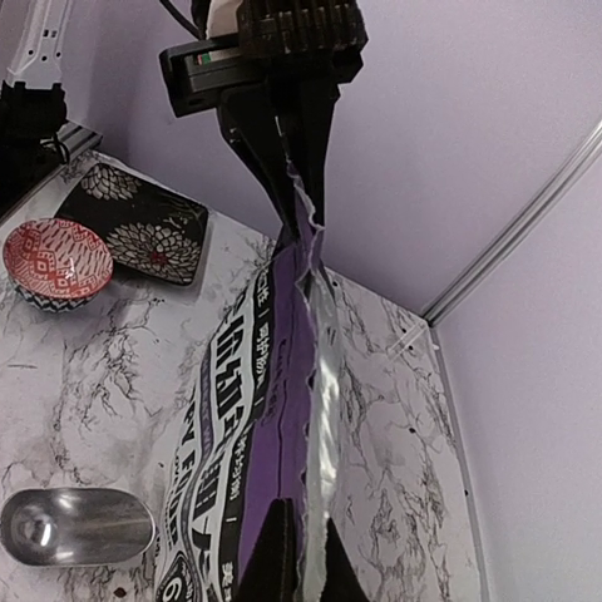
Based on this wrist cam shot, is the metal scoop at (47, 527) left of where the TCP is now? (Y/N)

Y.

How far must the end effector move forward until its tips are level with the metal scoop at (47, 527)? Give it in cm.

Approximately 9.5 cm.

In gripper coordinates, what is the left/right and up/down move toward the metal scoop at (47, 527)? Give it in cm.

Left 18.3 cm; down 17.8 cm.

